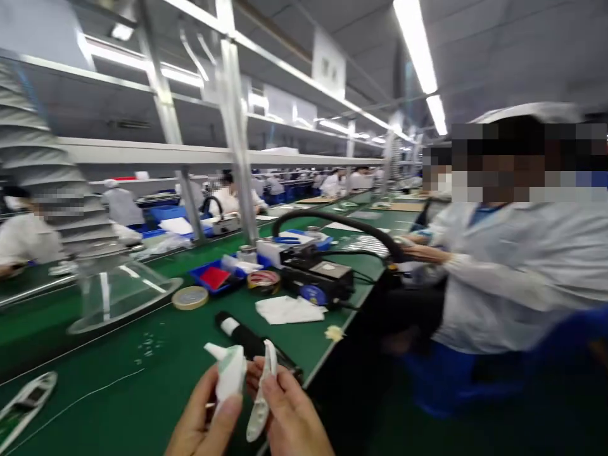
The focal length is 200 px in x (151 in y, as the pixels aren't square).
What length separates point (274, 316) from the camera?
1.381 feet

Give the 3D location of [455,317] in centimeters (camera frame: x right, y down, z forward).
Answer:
(44.9, 36.9, 75.9)

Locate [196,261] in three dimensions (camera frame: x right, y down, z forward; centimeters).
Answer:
(-45.5, 19.3, 76.6)

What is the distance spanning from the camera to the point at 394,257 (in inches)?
22.20

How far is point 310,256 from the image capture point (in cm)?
49.7

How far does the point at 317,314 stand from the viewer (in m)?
0.44

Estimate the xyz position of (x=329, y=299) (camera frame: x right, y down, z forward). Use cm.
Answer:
(5.1, 20.8, 46.6)

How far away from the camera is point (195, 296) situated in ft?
1.46

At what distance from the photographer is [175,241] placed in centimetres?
80.7

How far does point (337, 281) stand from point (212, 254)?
63.3 centimetres

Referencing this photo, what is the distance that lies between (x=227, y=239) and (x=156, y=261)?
414 millimetres

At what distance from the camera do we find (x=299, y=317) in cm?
42.9

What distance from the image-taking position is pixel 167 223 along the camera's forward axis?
0.97 metres

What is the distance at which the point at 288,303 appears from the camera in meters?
0.47

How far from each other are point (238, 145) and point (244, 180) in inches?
5.13
